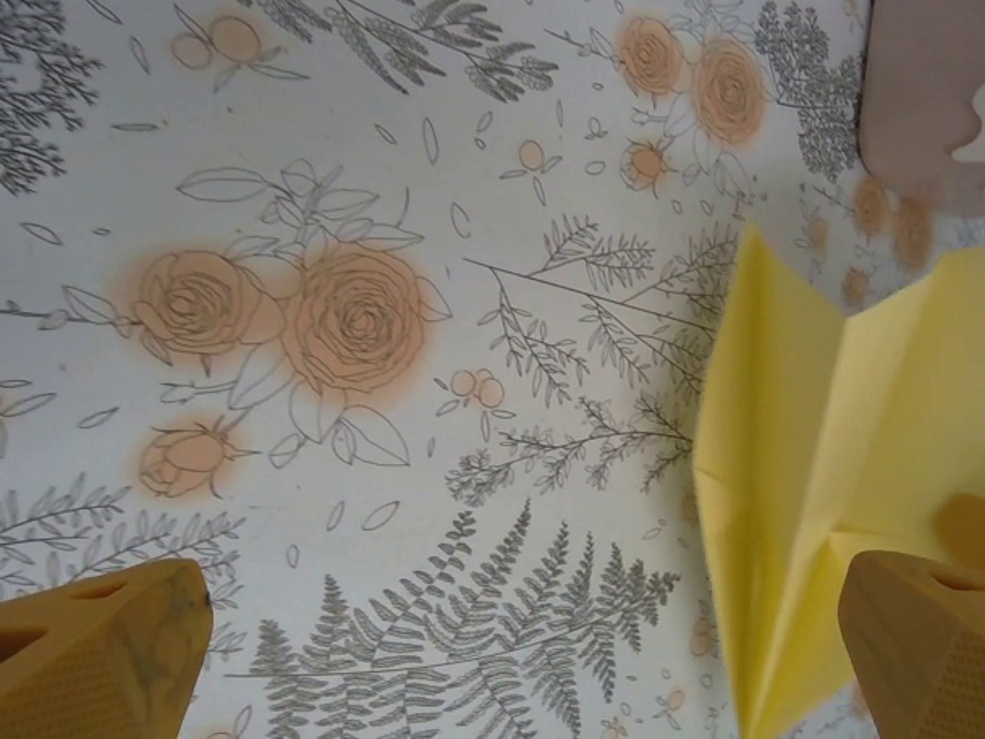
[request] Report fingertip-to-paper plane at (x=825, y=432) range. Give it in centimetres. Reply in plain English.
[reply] Looks like 13.5 cm.
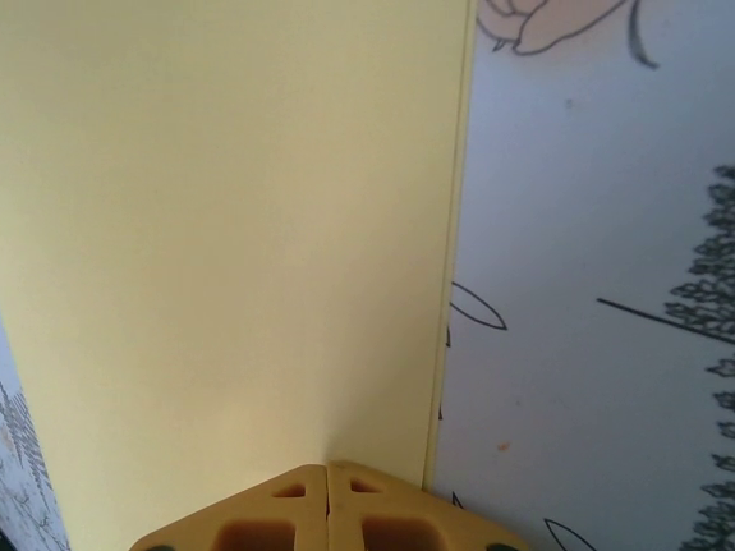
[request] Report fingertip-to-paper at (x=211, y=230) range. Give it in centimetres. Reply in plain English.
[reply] Looks like 5.2 cm.
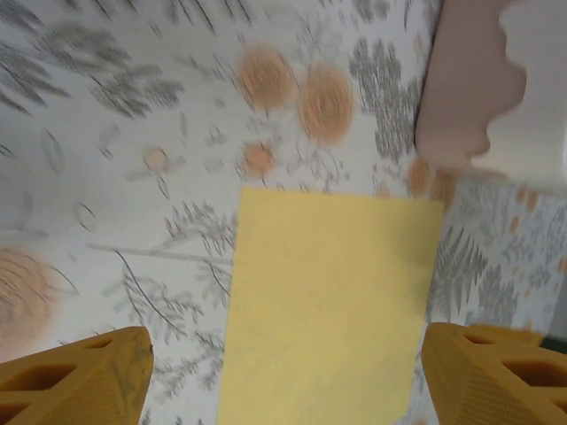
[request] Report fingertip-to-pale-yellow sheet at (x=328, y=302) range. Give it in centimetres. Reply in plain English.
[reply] Looks like 13.1 cm.
